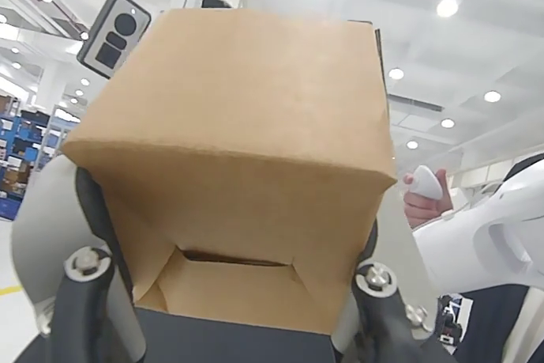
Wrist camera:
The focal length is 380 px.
- Can you estimate how wide the carton actually is? [inches] Number only.
= 3.0
- Depth of the carton from the viewer? [inches] Number only.
= 3.4
- Need the carton's length. [inches] Number only.
= 4.3
